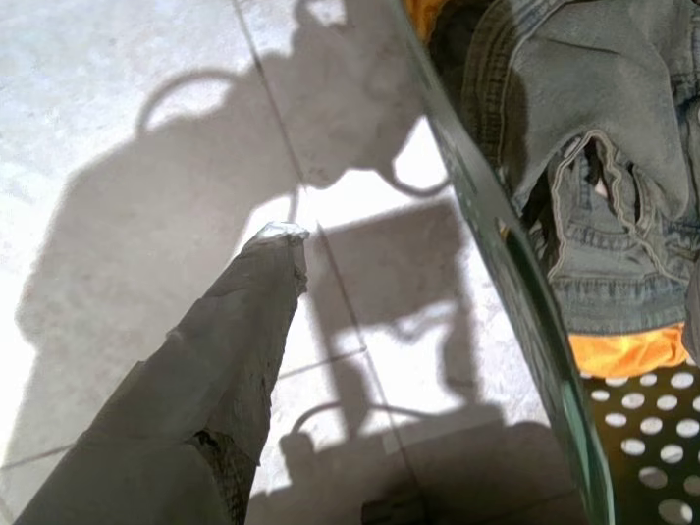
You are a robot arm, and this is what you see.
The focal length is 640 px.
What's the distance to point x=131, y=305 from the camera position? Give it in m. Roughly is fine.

0.52

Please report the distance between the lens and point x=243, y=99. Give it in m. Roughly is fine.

0.49

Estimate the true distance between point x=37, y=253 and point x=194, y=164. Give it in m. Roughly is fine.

0.13

